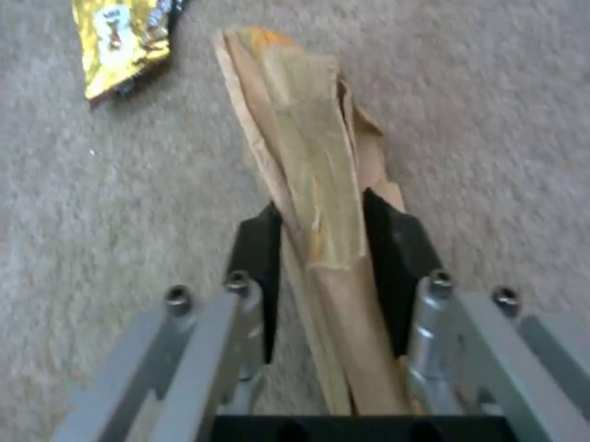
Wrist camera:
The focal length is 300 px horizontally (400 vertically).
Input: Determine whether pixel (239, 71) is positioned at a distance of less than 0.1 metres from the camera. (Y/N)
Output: N
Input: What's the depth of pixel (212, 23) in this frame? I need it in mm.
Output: 176
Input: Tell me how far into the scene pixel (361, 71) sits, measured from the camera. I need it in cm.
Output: 15.5
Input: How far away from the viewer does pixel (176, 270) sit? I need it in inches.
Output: 6.5
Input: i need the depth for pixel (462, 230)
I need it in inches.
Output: 5.4
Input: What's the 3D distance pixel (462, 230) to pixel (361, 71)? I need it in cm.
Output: 7.7
